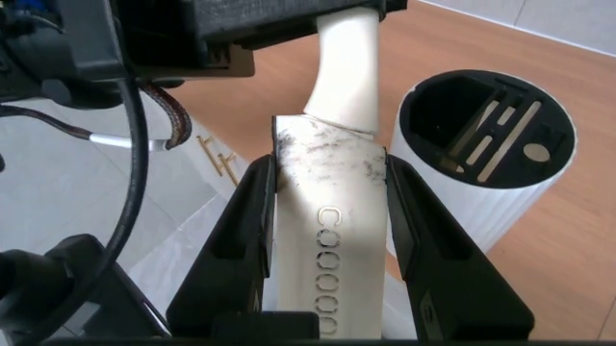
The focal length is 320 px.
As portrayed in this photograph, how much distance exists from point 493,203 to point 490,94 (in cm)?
11.6

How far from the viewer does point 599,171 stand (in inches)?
16.88

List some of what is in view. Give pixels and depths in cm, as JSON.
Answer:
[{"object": "holder", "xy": [491, 144], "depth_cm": 26.2}]

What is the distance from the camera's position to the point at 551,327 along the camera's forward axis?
0.330 meters

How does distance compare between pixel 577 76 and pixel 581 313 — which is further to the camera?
pixel 577 76

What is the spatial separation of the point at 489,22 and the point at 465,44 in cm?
10.0

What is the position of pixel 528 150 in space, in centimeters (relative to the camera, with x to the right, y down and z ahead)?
(18.4, -1.7, 25.6)

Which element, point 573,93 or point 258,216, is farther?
point 573,93

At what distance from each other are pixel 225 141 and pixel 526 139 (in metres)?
0.452

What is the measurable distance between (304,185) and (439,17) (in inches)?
29.31

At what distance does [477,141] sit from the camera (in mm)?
266

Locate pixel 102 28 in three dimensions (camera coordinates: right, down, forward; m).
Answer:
(-0.066, -0.047, 0.102)

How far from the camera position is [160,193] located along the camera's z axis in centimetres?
117.4

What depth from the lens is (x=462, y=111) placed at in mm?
295

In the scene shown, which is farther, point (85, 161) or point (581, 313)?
point (85, 161)

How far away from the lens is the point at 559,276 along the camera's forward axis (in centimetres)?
35.8

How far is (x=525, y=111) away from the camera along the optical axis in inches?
10.75

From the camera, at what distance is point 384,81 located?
23.56 inches
